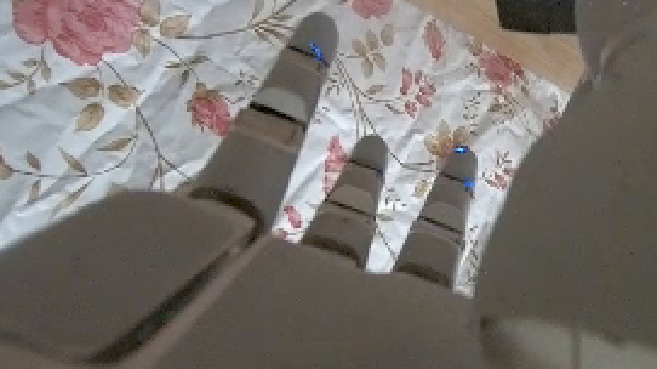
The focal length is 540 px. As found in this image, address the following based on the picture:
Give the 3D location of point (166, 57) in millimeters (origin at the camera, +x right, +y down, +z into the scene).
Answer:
(-132, -104, 520)

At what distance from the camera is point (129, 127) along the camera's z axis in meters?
0.51

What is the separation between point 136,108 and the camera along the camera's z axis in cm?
50.9

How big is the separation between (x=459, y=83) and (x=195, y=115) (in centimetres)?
31.0

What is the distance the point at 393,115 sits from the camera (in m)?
0.60

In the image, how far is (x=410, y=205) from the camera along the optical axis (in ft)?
2.00

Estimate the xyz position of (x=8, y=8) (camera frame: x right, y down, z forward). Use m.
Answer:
(-0.220, -0.120, 0.464)

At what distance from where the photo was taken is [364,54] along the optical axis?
23.52 inches

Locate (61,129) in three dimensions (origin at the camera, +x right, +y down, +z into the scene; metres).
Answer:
(-0.192, -0.041, 0.483)

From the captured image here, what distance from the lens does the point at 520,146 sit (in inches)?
27.35

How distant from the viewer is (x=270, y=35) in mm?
559

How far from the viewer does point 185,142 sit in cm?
52.1

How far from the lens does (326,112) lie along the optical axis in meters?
0.57
